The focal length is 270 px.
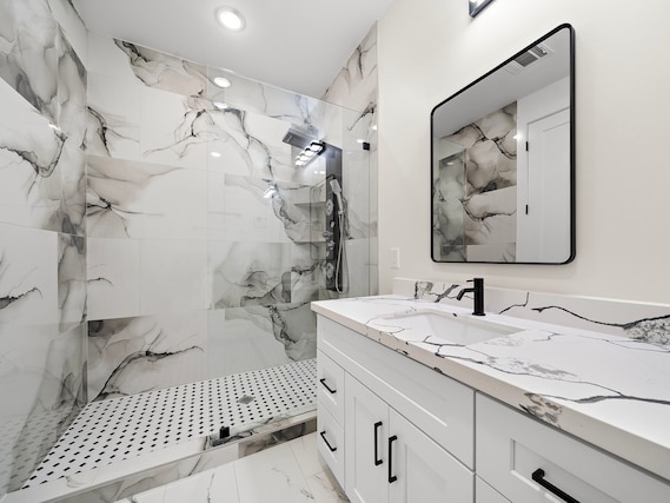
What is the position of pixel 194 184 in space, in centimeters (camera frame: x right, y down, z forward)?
(-99, -48, 197)

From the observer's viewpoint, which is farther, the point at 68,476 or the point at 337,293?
the point at 337,293

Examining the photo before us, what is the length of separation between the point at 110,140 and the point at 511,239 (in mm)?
2375

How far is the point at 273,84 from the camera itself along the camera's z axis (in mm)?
2388

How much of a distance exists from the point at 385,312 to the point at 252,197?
1.42m

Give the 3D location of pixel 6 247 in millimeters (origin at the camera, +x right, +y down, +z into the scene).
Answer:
(-1219, -13, 1074)

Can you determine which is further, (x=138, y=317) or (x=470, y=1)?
(x=138, y=317)

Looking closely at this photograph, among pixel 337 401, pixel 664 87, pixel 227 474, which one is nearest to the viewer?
pixel 664 87

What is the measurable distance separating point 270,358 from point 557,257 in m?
1.95

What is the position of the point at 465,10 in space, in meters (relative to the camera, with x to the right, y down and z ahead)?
(0.58, -1.06, 1.15)

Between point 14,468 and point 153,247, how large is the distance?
1.18 metres

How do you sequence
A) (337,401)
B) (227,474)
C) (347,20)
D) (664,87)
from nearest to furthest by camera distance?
(664,87) < (337,401) < (227,474) < (347,20)

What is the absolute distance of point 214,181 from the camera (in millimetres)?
1997

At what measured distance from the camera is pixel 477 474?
20.0 inches

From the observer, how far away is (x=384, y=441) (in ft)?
2.61

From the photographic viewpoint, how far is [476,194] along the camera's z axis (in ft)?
3.69

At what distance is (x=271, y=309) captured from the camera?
6.95ft

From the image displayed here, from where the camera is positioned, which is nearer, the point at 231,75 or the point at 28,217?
the point at 28,217

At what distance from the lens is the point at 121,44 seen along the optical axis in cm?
192

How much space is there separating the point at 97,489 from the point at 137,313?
1.01 meters

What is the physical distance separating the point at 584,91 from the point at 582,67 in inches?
3.0

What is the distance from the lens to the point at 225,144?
2.01 m

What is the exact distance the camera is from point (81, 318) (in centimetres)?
174
